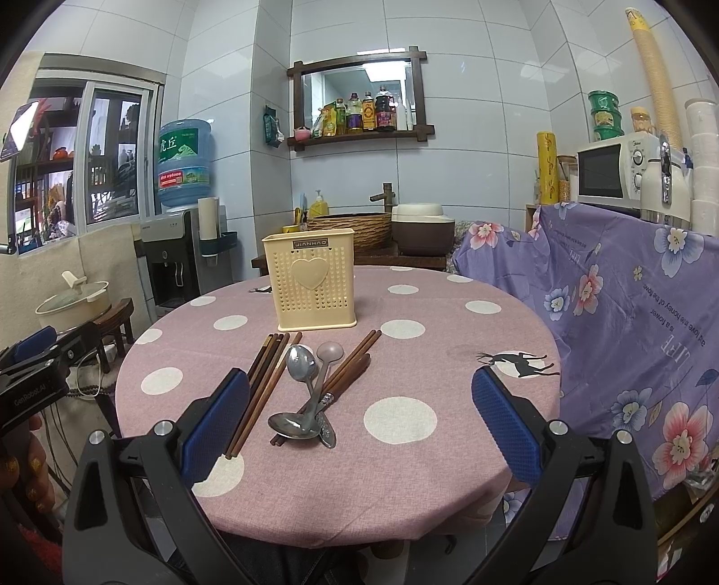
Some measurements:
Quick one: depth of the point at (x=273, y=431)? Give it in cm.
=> 23.3 cm
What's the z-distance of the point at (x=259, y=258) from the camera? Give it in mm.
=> 1119 mm
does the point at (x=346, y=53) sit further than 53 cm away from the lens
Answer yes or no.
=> Yes
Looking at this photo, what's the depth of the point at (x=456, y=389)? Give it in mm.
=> 282 mm
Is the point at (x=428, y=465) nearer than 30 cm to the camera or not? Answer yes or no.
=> Yes
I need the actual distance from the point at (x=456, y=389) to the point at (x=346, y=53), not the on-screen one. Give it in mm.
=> 1681 mm
